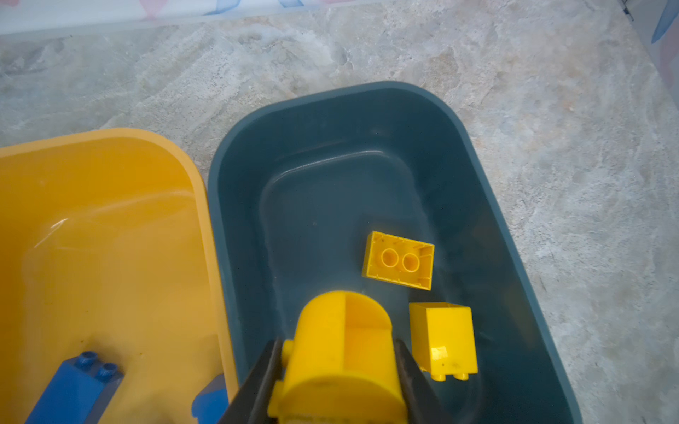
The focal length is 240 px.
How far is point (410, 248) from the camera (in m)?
0.18
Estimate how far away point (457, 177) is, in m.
0.17
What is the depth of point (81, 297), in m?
0.17
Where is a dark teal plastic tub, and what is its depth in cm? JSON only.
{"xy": [340, 164], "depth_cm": 20.8}
